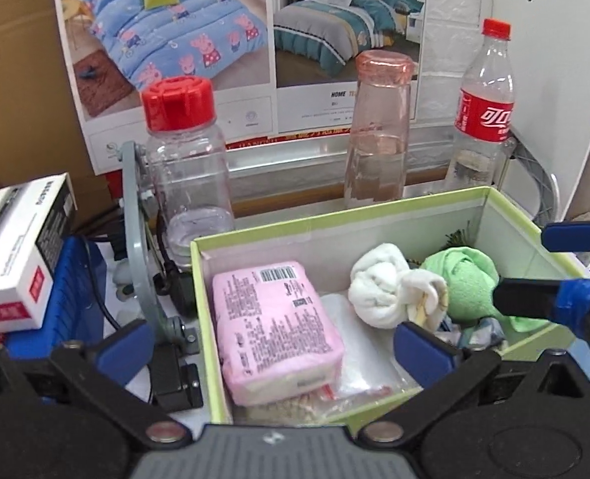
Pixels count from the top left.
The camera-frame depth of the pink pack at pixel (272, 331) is 9.1 in.
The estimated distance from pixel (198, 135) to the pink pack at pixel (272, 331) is 5.9 in.
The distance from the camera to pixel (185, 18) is 11.4 in.
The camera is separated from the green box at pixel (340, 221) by 11.3 in.
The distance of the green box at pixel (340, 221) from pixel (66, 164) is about 11.5 in.
